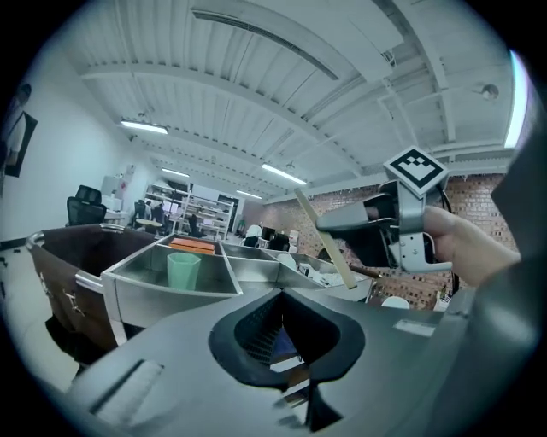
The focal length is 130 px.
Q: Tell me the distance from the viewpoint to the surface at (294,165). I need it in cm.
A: About 304.7 centimetres
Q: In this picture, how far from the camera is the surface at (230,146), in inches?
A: About 109.9 inches
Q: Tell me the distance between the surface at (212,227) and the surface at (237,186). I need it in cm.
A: About 174.2 centimetres
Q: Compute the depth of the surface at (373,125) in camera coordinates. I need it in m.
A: About 1.306 metres
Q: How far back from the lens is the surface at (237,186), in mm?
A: About 4611 millimetres
